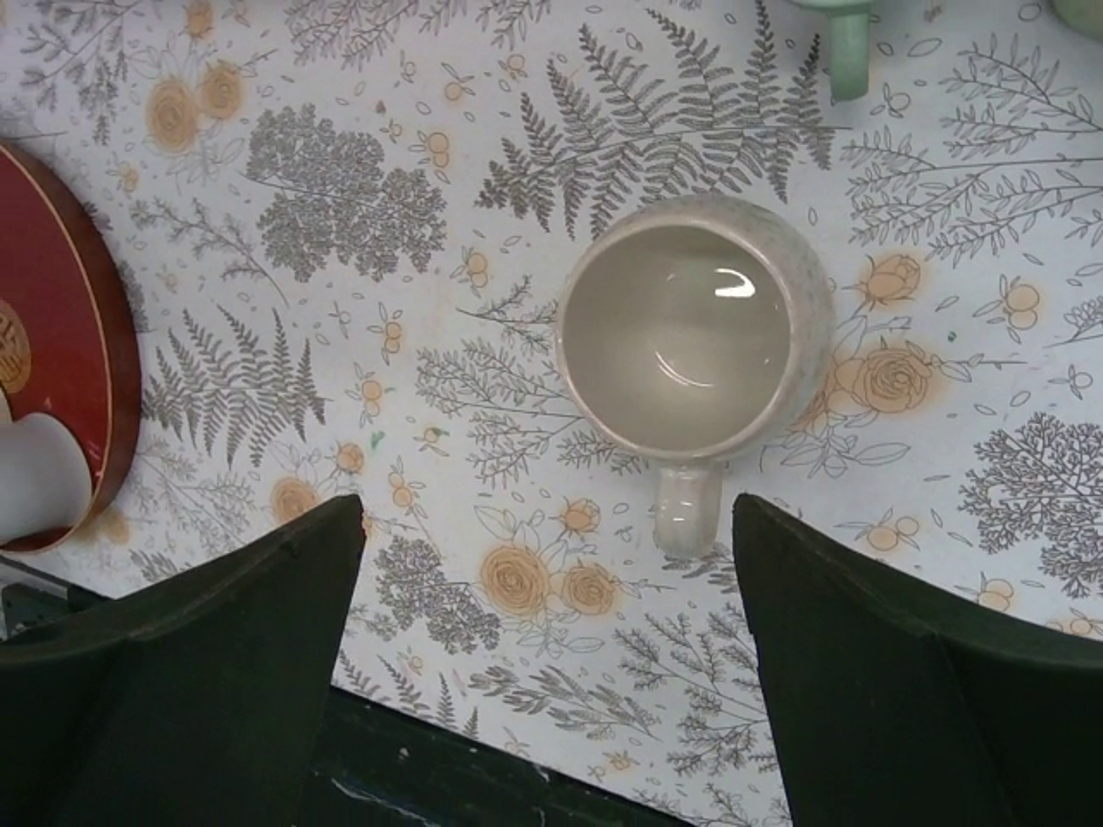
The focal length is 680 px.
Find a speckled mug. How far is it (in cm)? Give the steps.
Pixel: (686, 507)
Endpoints: (569, 281), (783, 426)
Size in the image = √((783 - 569)² + (426 - 281)²) = 258 px
Physical size ≈ 8.3 cm
Distance from the camera = focal length × physical size / size in the image = 680 × 8.3 / 258 = 21.9 cm
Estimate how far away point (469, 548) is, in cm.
36.5
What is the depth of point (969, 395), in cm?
25.9
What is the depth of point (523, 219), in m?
0.32
